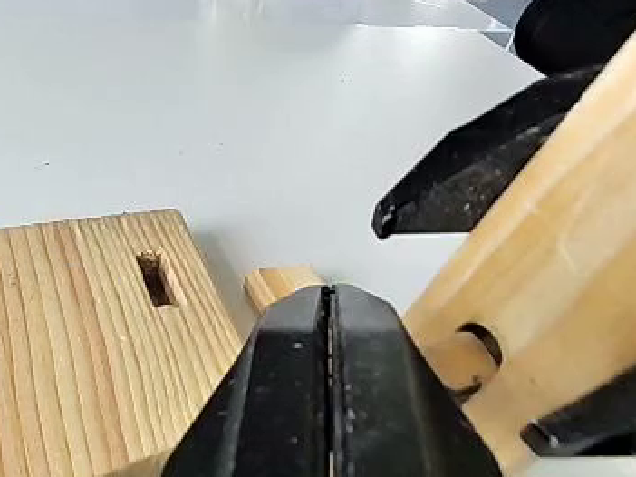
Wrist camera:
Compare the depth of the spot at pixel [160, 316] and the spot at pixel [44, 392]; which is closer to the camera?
The spot at pixel [44, 392].
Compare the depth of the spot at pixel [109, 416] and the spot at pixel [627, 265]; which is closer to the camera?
The spot at pixel [627, 265].
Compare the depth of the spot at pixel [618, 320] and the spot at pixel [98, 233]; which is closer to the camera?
The spot at pixel [618, 320].
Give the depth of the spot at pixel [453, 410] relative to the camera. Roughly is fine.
7 cm.
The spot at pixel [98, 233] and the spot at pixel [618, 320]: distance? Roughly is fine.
22 cm.
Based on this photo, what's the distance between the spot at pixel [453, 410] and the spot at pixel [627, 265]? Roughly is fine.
4 cm.
